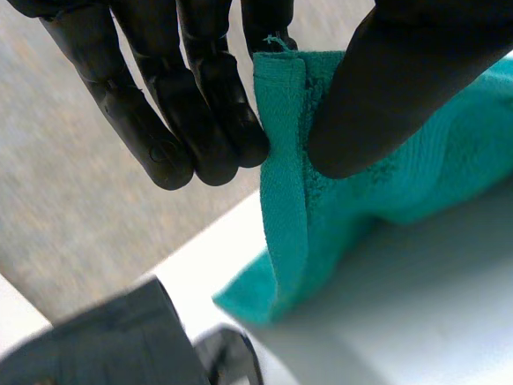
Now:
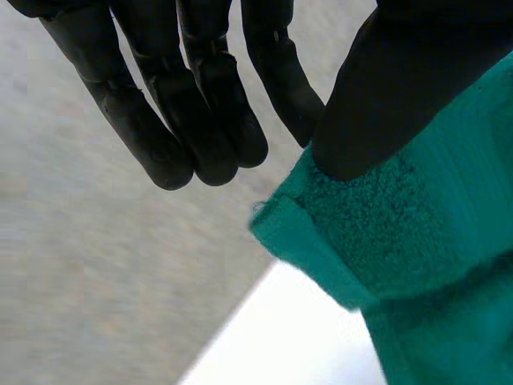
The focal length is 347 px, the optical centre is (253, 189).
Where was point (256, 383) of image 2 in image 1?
[236, 254]
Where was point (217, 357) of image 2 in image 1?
[209, 237]
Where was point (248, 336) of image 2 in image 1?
[237, 225]
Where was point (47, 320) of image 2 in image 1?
[82, 174]
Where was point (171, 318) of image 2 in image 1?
[179, 200]
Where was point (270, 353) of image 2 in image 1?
[252, 236]
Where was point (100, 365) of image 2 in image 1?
[116, 220]
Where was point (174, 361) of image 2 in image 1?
[174, 235]
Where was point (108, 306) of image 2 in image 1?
[131, 176]
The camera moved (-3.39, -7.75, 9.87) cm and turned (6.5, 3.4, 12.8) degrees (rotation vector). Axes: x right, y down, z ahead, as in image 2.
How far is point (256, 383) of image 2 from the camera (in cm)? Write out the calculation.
Match in image 1: (236, 254)
Lens distortion: small
Without the rotation = (236, 254) rotated by (-6.5, -3.4, -12.8) degrees = (234, 300)
Shift in y = 300 − 383 = -83 px
Pixels from centre = 300 − 189 = 111 px
Depth = (focal length × move down − pixels from centre × move ahead) ÷ shift = (347 × (-7.75) − 111 × 9.87) ÷ (-83) = (-2689.25 − 1095.57) ÷ (-83) = -3784.82 ÷ (-83) = 45.6 cm
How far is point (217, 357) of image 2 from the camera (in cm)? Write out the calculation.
Match in image 1: (209, 237)
Lens distortion: small
Without the rotation = (209, 237) rotated by (-6.5, -3.4, -12.8) degrees = (203, 289)
Shift in y = 289 − 357 = -68 px
Pixels from centre = 289 − 189 = 100 px
Depth = (focal length × move down − pixels from centre × move ahead) ÷ shift = (347 × (-7.75) − 100 × 9.87) ÷ (-68) = (-2689.25 − 987) ÷ (-68) = -3676.25 ÷ (-68) = 54.1 cm
